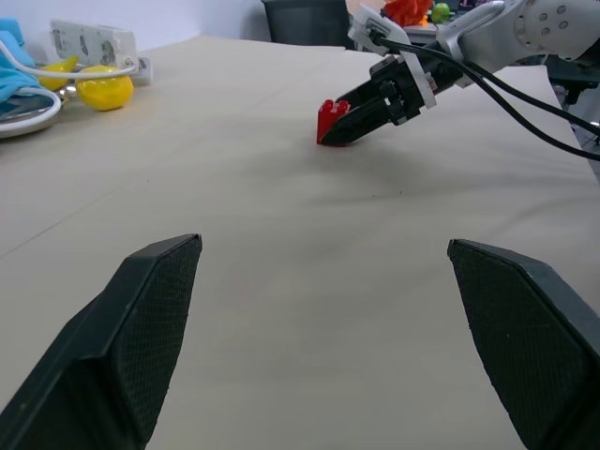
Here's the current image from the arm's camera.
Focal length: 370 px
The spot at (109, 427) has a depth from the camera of 6.0 cm.
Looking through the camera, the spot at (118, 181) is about 34.7 cm away.
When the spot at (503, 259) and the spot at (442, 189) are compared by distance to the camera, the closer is the spot at (503, 259).
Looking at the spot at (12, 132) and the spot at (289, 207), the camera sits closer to the spot at (289, 207).
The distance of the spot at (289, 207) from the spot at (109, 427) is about 25.0 cm.
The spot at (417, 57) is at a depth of 33.1 cm.
